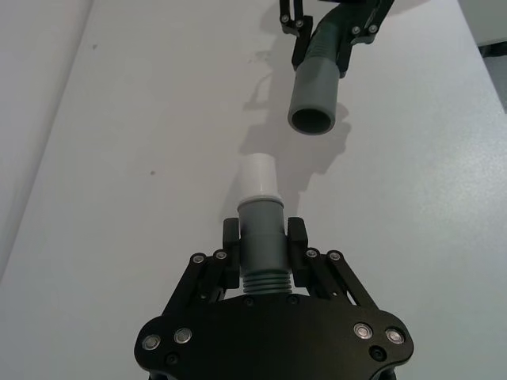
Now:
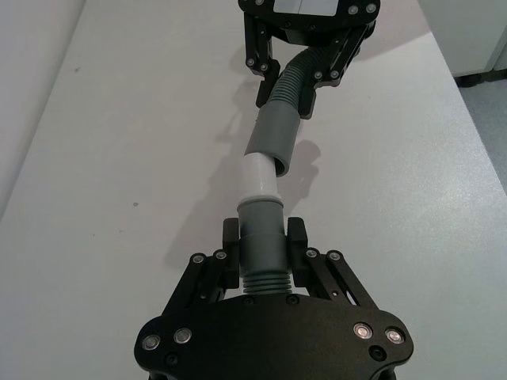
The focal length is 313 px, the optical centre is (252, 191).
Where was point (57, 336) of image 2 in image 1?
[87, 293]
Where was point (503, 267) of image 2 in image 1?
out of view
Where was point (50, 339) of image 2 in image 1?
[81, 295]
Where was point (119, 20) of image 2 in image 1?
out of view
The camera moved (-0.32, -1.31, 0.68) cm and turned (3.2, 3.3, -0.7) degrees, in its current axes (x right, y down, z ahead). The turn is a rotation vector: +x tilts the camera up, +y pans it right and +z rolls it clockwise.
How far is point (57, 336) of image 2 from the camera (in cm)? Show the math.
In image 1: (87, 293)
Lens distortion: small
Without the rotation = (87, 293) rotated by (-3.2, -3.3, 0.7) degrees = (58, 314)
Shift in y = 314 − 336 = -22 px
Pixels from centre = 314 − 191 = 123 px
Depth = (focal length × move down − pixels from centre × move ahead) ÷ shift = (313 × (-1.31) − 123 × 0.68) ÷ (-22) = (-410.03 − 83.64) ÷ (-22) = -493.67 ÷ (-22) = 22.4 cm
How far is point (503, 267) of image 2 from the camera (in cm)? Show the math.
In image 1: out of view, so can't triangulate
Depth by eye ≈ 20.8 cm
